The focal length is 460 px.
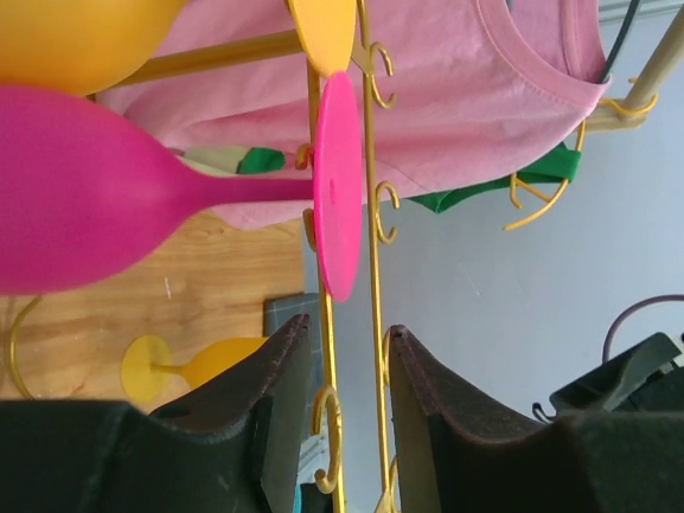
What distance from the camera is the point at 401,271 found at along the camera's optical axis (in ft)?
2.921

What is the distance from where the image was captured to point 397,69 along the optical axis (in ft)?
1.177

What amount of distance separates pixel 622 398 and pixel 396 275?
594mm

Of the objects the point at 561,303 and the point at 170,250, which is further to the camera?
the point at 561,303

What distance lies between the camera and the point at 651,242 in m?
0.731

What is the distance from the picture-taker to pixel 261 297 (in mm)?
759

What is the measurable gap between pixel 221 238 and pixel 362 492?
61.3cm

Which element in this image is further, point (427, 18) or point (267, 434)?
point (427, 18)

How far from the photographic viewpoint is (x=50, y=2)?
0.148 metres

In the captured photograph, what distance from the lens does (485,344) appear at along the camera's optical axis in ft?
2.732

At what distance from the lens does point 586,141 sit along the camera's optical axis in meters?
0.770

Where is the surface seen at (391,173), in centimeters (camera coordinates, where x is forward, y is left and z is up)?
(39.4, -4.2, 7.0)

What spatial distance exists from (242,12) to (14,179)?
28.5 centimetres

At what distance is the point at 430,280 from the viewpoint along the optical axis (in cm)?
87.0

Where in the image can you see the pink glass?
(70,193)

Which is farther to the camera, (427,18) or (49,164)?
(427,18)

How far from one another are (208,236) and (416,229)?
1.331ft

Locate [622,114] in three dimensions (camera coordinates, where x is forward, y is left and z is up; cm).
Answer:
(64.2, -39.4, 20.0)
